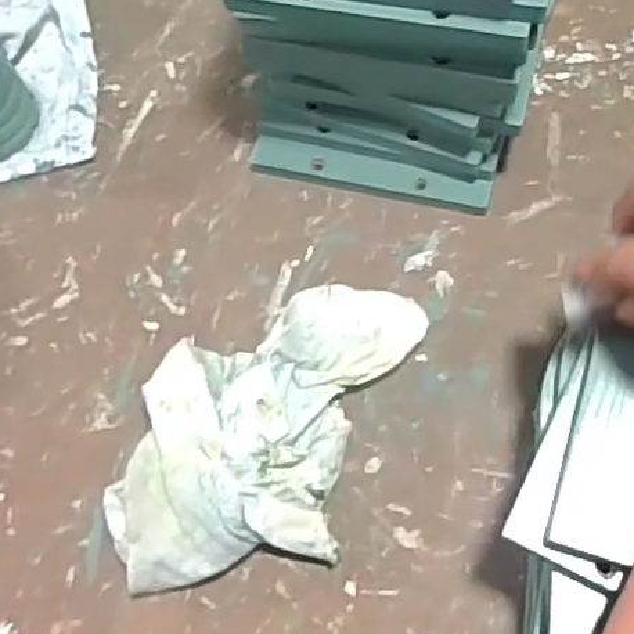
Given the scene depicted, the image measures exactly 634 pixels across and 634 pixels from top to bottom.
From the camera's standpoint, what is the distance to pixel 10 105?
540 mm

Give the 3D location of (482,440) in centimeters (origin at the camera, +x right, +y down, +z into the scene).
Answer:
(8.9, 6.6, 44.9)

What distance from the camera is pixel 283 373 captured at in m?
0.44

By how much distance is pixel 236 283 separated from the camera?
1.669 feet

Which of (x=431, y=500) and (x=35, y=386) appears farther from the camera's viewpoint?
(x=35, y=386)

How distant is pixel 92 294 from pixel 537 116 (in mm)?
292

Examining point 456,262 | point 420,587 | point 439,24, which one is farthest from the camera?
point 456,262

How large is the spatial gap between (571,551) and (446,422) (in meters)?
0.14

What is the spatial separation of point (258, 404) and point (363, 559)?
0.315 ft

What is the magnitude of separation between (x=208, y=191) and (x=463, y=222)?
159mm

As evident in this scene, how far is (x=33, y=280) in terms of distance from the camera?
53.2cm

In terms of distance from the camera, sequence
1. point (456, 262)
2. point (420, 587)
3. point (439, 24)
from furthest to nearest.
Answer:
point (456, 262) → point (420, 587) → point (439, 24)

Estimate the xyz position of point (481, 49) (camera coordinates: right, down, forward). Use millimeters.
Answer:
(78, -128, 384)

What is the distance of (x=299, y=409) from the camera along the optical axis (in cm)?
43.9

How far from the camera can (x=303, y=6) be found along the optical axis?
39.5 cm

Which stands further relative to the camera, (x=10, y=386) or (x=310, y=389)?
(x=10, y=386)

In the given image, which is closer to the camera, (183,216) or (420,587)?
(420,587)

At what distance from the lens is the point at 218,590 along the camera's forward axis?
0.45 metres

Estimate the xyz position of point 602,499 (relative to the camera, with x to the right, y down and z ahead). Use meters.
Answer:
(0.113, 0.072, 0.328)

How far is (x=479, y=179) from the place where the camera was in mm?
492

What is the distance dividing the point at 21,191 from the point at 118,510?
22.0cm

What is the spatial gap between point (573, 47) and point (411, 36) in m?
0.19

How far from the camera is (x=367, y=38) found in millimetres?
405
